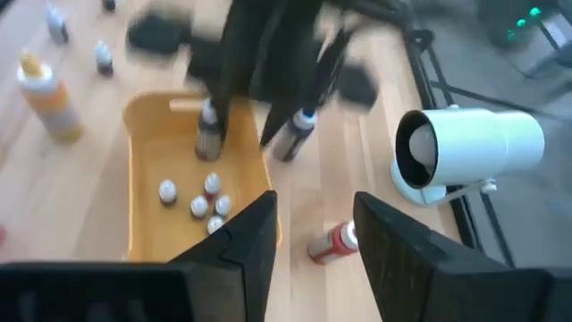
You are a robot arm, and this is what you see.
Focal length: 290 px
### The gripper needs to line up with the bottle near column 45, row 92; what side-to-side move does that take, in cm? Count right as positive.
-24.3

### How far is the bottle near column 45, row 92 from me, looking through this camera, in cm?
27.9

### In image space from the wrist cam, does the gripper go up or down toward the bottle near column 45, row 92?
up

